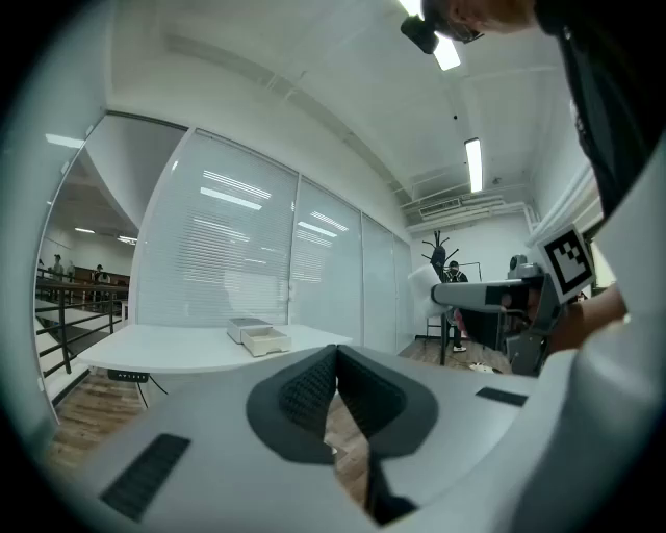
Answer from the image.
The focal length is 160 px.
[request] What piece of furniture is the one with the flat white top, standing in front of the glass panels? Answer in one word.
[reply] Table
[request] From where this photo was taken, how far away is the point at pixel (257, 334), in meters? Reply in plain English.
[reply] From the lens, the point at pixel (257, 334) is about 0.7m away.
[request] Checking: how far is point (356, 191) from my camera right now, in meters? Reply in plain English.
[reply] The camera sees point (356, 191) at a depth of 2.3m.
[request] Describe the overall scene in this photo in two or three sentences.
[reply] A wide-angle fisheye view shows a bright white room with wood-look flooring, a row of glass panels with blinds along one wall, and a white table in front of them. The dark jaws of a gripper fill the lower middle, and a person leans in at the upper right near a black-and-white square marker. Through an opening on the left, a dark railing and some people can be seen in the distance.
